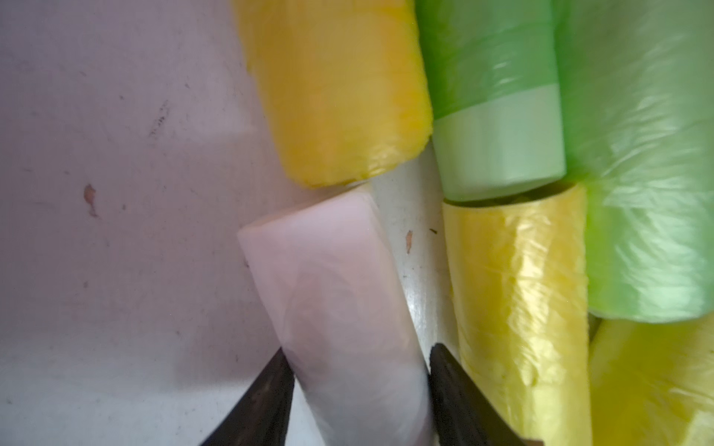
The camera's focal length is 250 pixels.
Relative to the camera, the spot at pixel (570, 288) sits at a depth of 0.080 m.
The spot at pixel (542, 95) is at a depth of 0.075 m.
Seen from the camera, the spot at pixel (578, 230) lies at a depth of 0.079 m.
